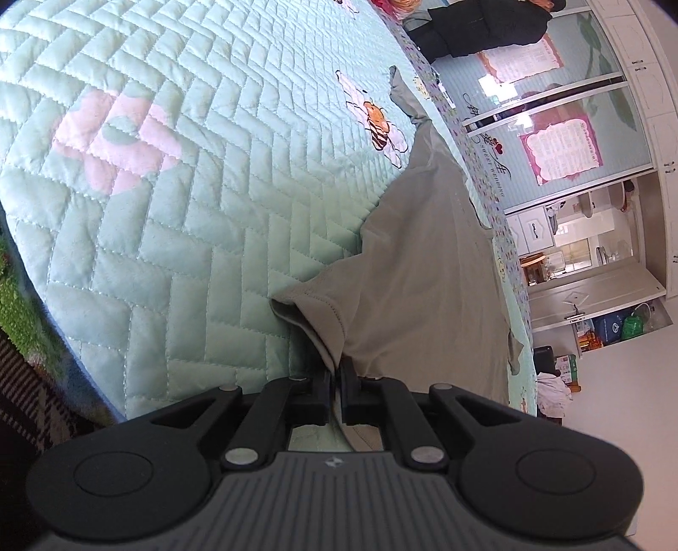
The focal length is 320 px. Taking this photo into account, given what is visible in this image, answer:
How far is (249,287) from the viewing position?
13.2cm

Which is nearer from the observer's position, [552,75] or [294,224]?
[294,224]

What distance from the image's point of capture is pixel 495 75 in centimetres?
171.3

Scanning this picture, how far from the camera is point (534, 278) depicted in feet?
11.35

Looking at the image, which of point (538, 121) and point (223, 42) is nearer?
point (223, 42)

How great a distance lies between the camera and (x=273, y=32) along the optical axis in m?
0.21

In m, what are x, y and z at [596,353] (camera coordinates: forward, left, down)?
(2.043, -2.348, 0.582)

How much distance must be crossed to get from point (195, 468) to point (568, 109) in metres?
2.71

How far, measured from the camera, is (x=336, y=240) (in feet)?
0.65

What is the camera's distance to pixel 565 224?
2417 millimetres

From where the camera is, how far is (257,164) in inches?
6.06

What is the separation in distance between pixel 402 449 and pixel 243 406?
5.1cm

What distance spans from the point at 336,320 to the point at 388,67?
22.14 inches

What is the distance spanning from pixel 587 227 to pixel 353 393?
11.592 ft

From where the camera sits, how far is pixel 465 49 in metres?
1.36

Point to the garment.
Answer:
[424, 275]

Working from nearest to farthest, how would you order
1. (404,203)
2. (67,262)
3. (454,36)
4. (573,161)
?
(67,262)
(404,203)
(454,36)
(573,161)

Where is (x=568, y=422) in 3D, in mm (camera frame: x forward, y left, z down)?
(1708, -1757, 999)
